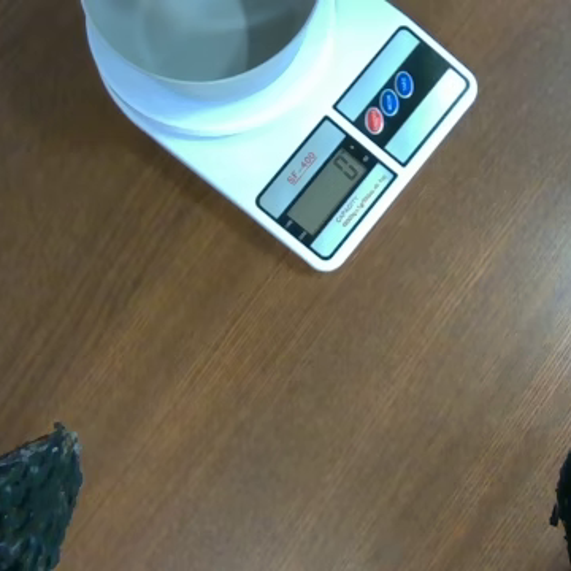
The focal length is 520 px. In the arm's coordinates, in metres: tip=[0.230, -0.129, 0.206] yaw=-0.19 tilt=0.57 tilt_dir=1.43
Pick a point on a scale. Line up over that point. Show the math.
Scale: pixel (314, 148)
Going straight down, the gripper lands at: (337, 385)
Error right in the picture ~ -0.014 m
Error up in the picture ~ 0.139 m
Picture right, in the arm's axes = (cos(yaw), sin(yaw)) = (cos(-0.19), sin(-0.19)) = (0.982, -0.189)
Picture up, in the arm's axes = (-sin(yaw), cos(yaw)) = (0.189, 0.982)
Move = error right * picture right + error up * picture up = -0.014 * (0.982, -0.189) + 0.139 * (0.189, 0.982) = (0.013, 0.139) m
Goal = tip + move = (0.230, -0.129) + (0.013, 0.139) = (0.243, 0.010) m
Length of the move = sqrt(0.013**2 + 0.139**2) = 0.140 m
Lined up already (within 0.02 m)? 0.140 >= 0.02, so no
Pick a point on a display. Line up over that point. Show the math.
Display: pixel (343, 173)
Going straight down, the gripper lands at: (337, 385)
Error right in the picture ~ 0.002 m
Error up in the picture ~ 0.125 m
Picture right, in the arm's axes = (cos(yaw), sin(yaw)) = (cos(-0.19), sin(-0.19)) = (0.982, -0.189)
Picture up, in the arm's axes = (-sin(yaw), cos(yaw)) = (0.189, 0.982)
Move = error right * picture right + error up * picture up = 0.002 * (0.982, -0.189) + 0.125 * (0.189, 0.982) = (0.026, 0.122) m
Goal = tip + move = (0.230, -0.129) + (0.026, 0.122) = (0.256, -0.007) m
Length of the move = sqrt(0.026**2 + 0.122**2) = 0.125 m
Lined up already (within 0.02 m)? 0.125 >= 0.02, so no
